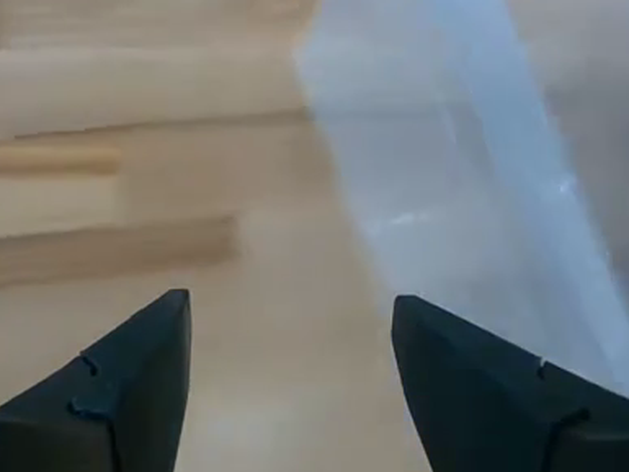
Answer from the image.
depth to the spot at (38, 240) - 22.2 cm
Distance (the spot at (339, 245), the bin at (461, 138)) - 9.3 cm
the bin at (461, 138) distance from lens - 29.4 cm
